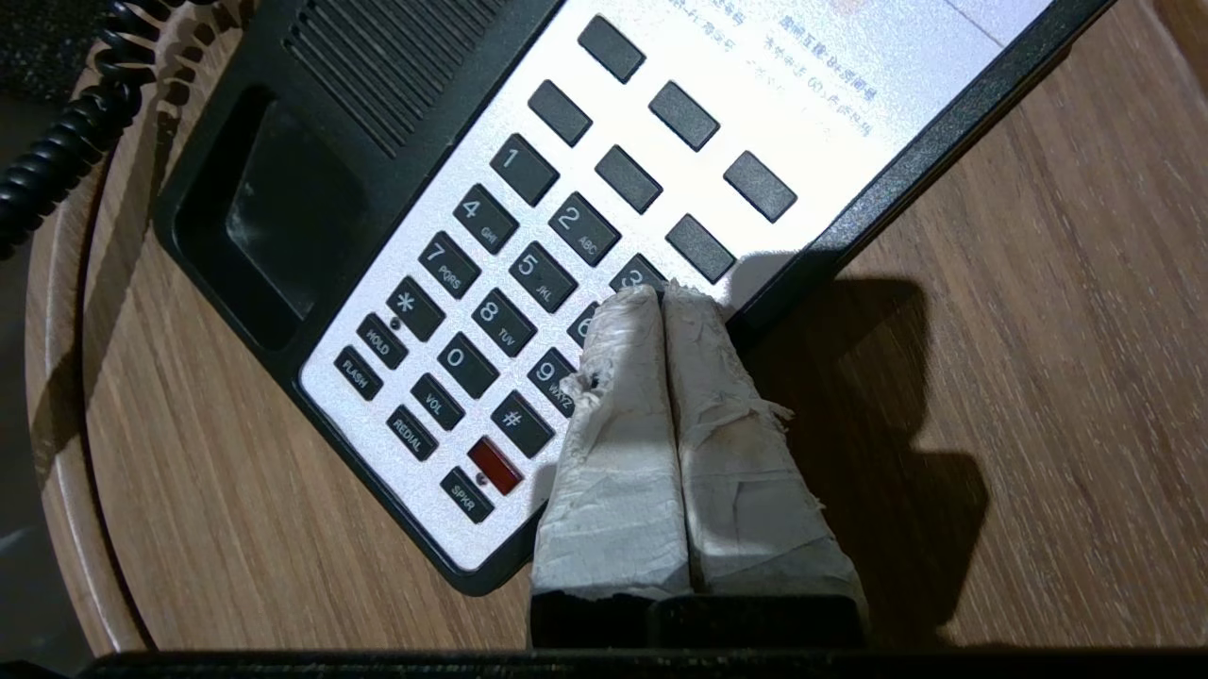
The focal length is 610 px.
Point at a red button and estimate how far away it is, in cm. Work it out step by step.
Pixel: (488, 458)
Opposite edges: (475, 444), (513, 488)
Size in the image = √((513 − 475)² + (488 − 444)²) = 58 px
Actual size ≈ 1.5 cm
Depth = focal length × actual size / size in the image = 610 × 1.5 / 58 = 15.8 cm
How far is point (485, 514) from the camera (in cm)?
16.4
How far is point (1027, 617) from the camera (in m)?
0.157
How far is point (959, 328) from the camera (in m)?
0.158
